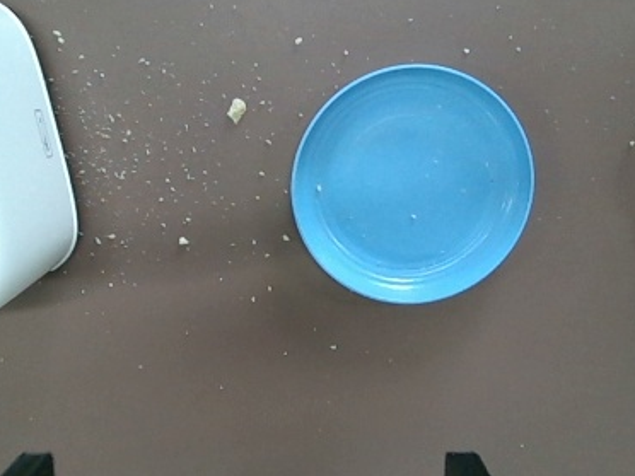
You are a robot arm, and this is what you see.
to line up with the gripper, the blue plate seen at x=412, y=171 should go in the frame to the left.
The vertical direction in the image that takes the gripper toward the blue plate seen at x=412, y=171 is up.
